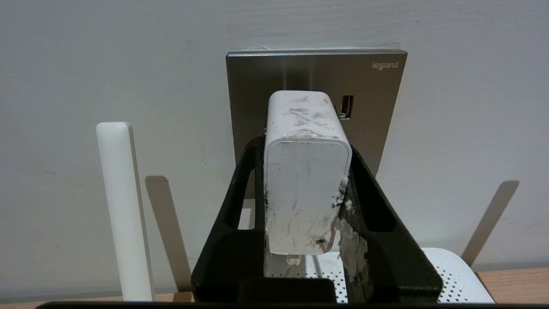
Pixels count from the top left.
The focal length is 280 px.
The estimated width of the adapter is 1.2 inches.
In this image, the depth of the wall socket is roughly 5.5 inches.
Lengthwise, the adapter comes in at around 2.9 inches.
